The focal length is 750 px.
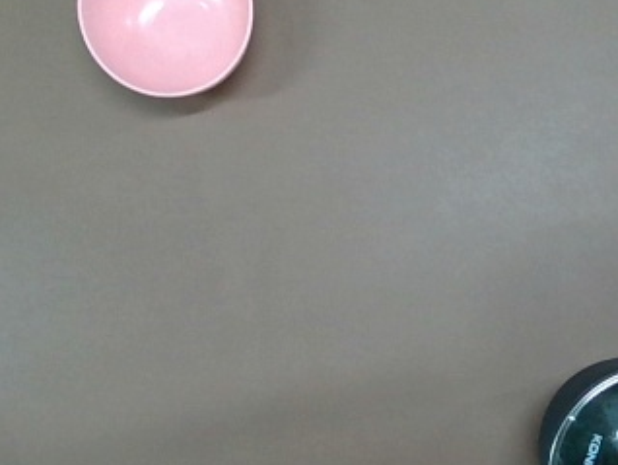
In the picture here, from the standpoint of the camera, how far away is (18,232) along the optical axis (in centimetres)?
70.5

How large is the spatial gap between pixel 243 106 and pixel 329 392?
0.838 feet

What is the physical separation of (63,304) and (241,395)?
17.5 centimetres

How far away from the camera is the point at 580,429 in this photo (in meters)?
0.531

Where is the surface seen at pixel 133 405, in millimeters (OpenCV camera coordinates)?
(-153, 153, 682)

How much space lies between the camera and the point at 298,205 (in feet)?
2.178

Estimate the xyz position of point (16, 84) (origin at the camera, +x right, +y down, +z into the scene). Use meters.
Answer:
(-0.244, -0.123, 0.709)

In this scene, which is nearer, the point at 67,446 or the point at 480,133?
the point at 480,133

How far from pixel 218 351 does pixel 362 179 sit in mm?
194

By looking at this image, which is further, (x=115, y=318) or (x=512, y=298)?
(x=115, y=318)

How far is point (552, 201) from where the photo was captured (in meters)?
0.627

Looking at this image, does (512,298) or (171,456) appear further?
(171,456)

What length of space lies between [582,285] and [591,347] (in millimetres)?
55

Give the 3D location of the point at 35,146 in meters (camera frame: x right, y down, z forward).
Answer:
(-0.230, -0.070, 0.704)

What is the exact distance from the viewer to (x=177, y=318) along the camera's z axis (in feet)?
2.225

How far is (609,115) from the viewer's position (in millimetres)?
622

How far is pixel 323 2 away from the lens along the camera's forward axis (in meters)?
0.666

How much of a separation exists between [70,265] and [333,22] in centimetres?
30.8

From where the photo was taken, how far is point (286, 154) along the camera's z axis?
66.7 centimetres

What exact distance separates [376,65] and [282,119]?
0.092 m

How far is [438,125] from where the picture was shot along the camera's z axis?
0.646 m
